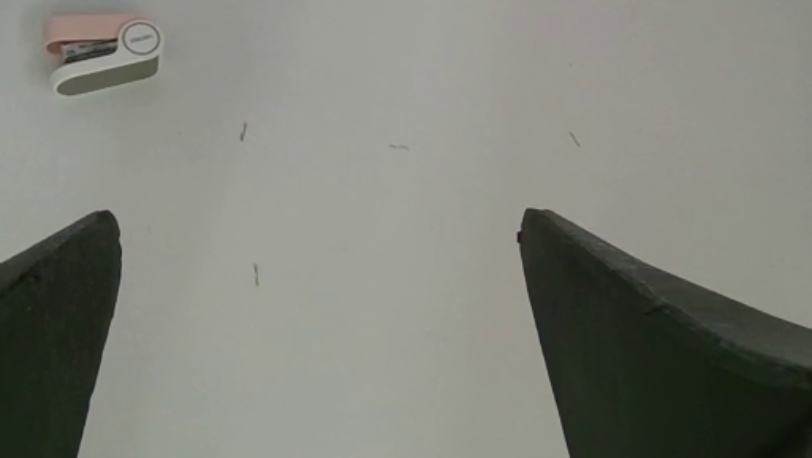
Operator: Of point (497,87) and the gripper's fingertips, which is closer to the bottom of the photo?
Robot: The gripper's fingertips
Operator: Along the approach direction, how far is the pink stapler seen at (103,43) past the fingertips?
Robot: 20.9 centimeters
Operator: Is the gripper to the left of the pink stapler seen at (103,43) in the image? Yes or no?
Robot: No
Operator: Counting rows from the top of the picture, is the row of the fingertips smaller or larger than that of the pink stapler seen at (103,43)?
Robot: Larger
